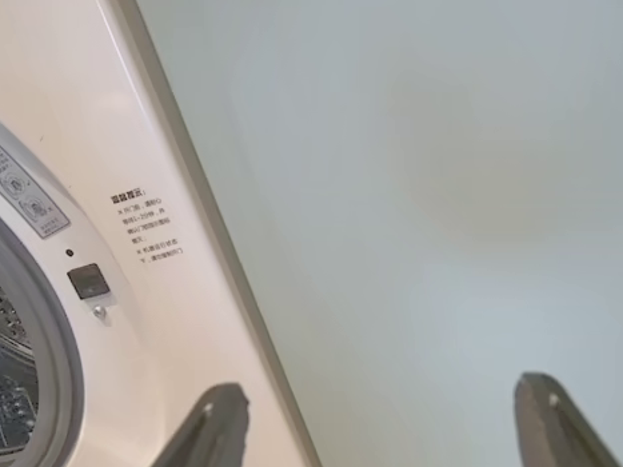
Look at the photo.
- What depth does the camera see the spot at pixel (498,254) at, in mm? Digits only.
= 409
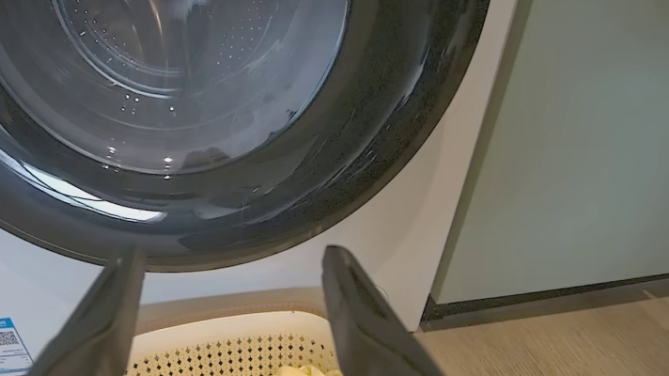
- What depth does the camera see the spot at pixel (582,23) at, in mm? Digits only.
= 457
